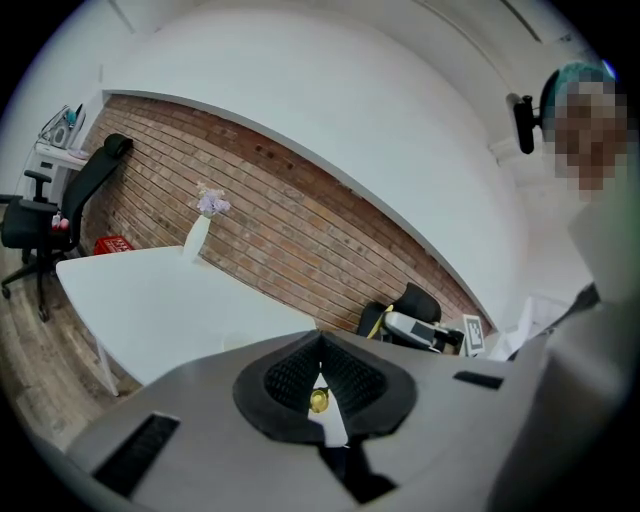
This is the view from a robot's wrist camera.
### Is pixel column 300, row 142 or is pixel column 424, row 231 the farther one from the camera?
pixel column 424, row 231

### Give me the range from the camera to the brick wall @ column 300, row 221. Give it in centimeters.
roughly 75.4cm

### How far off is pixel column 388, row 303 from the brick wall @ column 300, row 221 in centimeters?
roughly 74.4cm

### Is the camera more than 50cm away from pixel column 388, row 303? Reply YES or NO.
YES

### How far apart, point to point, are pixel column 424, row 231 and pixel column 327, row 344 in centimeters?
roughly 87.6cm

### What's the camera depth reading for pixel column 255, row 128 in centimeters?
roughly 58.8cm

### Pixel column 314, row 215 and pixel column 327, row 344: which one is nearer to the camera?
pixel column 327, row 344

